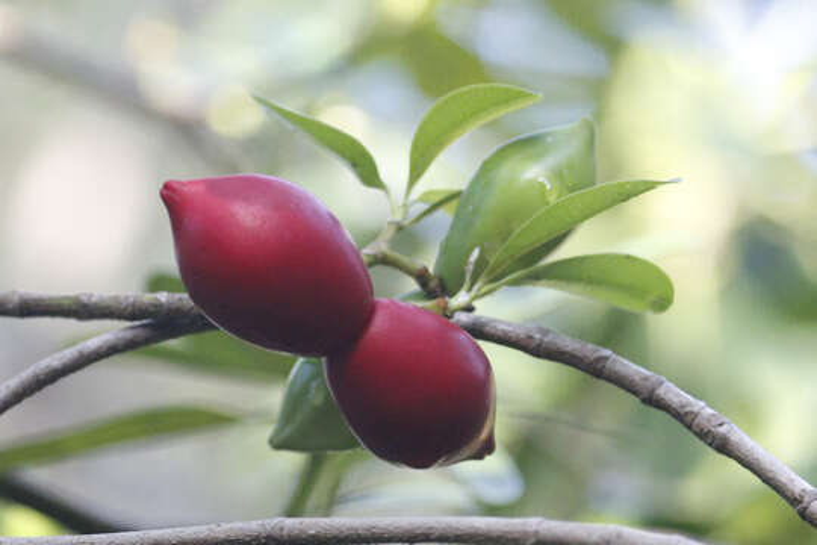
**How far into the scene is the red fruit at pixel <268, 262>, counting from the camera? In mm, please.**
309 mm

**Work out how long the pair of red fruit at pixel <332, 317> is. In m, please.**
0.09 m

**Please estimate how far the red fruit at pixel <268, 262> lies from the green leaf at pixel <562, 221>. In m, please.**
0.07 m

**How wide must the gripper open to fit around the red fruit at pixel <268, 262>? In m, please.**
0.03 m

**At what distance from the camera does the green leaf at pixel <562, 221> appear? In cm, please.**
34 cm

